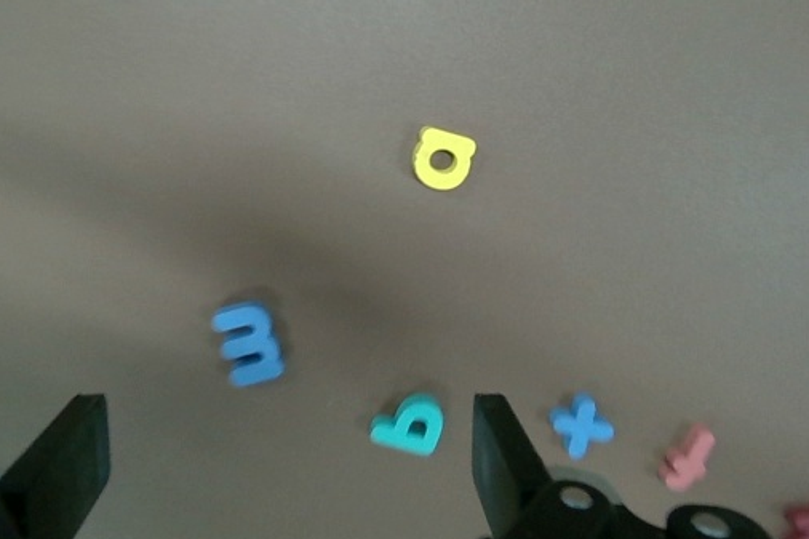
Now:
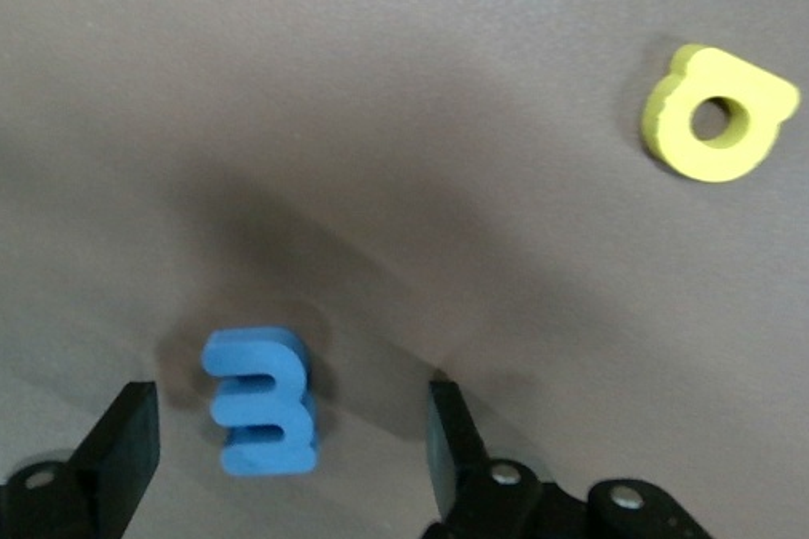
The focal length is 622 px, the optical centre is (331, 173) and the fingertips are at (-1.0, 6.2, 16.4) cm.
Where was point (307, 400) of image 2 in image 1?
[273, 335]
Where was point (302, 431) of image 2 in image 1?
[272, 353]
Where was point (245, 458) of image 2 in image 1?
[241, 375]
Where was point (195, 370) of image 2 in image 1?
[209, 331]
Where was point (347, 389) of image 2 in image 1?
[295, 327]
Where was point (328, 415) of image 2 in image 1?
[287, 343]
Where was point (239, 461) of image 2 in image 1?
[238, 378]
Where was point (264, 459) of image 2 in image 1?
[252, 374]
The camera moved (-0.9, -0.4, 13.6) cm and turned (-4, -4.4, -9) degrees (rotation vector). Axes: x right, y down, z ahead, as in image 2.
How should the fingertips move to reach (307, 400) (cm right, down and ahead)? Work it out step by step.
Same point in image 1: (273, 335)
Lens distortion: small
Corrected for the turn = (273, 335) rotated by (4, 4.4, 9) degrees = (301, 282)
Shift in y = 282 - 400 = -118 px
Pixels from centre = 282 - 173 = 109 px
Depth = (focal length * move down - pixels from centre * move ahead) / shift = (622 * (-0.4) - 109 * 13.6) / (-118) = (-248.8 - 1482.4) / (-118) = -1731.2 / (-118) = 14.7 cm
Right of the camera = (x - centre x) * depth / focal length = (307 - 331) * 14.7 / 622 = -0.6 cm
Down from the camera = (y - centre y) * depth / focal length = (400 - 173) * 14.7 / 622 = 5.4 cm
Offset = (right, down, depth) - fingertips = (-0.6, 5.4, 14.7) - (-1.0, 6.2, 16.4) = (0.4, -0.8, -1.7) cm
Between the fingers? yes
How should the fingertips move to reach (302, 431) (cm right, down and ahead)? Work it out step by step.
Same point in image 1: (272, 353)
Lens distortion: small
Corrected for the turn = (272, 353) rotated by (4, 4.4, 9) degrees = (297, 299)
Shift in y = 299 - 431 = -132 px
Pixels from centre = 299 - 173 = 126 px
Depth = (focal length * move down - pixels from centre * move ahead) / shift = (622 * (-0.4) - 126 * 13.6) / (-132) = (-248.8 - 1713.6) / (-132) = -1962.4 / (-132) = 14.9 cm
Right of the camera = (x - centre x) * depth / focal length = (302 - 331) * 14.9 / 622 = -0.7 cm
Down from the camera = (y - centre y) * depth / focal length = (431 - 173) * 14.9 / 622 = 6.2 cm
Offset = (right, down, depth) - fingertips = (-0.7, 6.2, 14.9) - (-1.0, 6.2, 16.4) = (0.3, 0.0, -1.5) cm
Between the fingers? yes
